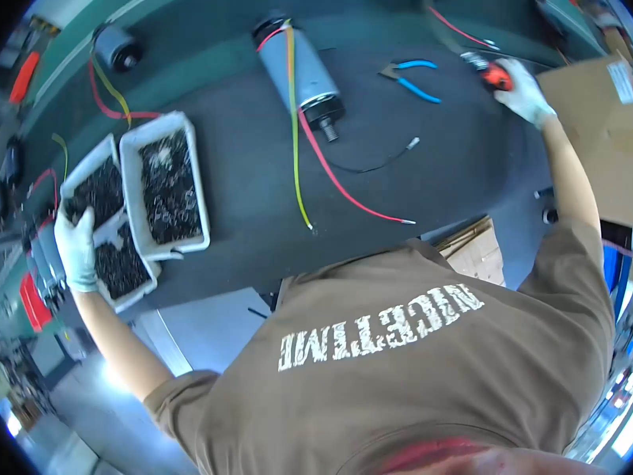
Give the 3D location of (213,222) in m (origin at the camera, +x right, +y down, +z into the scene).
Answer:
(-0.162, -0.023, 0.357)

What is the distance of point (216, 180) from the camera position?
0.342 metres

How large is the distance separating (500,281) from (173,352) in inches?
78.98

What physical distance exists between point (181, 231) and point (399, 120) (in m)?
0.393

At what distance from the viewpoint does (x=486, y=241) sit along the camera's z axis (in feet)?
3.445

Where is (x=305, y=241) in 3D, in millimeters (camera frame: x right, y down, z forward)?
(-17, 6, 373)

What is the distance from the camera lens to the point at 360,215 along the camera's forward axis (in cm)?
36.6

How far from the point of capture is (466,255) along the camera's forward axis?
41.67 inches

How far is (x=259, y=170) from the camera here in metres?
0.343

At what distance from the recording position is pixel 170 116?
0.904 feet

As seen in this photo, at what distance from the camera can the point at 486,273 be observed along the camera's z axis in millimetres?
1069

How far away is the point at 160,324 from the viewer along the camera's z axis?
1.147m

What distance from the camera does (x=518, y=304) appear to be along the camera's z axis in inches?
7.20

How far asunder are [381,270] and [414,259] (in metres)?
0.060

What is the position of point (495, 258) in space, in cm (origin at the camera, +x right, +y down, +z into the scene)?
(95.3, 11.8, 104.7)
